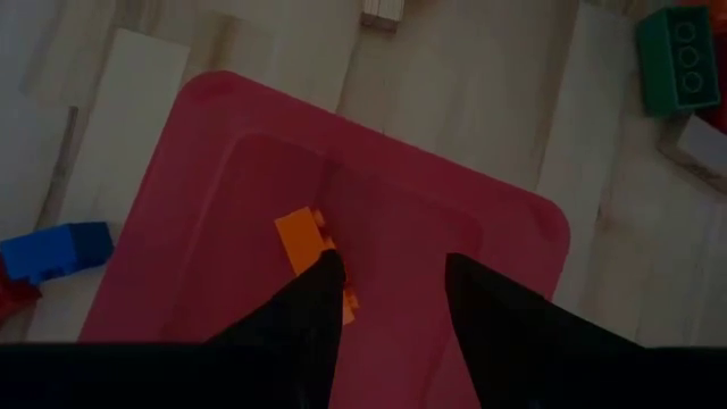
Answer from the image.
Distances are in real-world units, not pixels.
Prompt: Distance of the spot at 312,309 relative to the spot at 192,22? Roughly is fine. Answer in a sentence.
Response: The distance separating the spot at 192,22 and the spot at 312,309 is roughly 9 inches.

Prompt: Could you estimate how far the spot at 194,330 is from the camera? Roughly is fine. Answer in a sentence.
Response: The distance from the camera to the spot at 194,330 is 8 inches.

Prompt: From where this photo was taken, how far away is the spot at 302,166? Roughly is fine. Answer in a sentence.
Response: Seen from the camera, the spot at 302,166 lies at a depth of 9 inches.

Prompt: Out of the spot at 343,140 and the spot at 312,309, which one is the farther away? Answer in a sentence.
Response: Between the spot at 343,140 and the spot at 312,309, the more distant from the lens is the spot at 343,140.

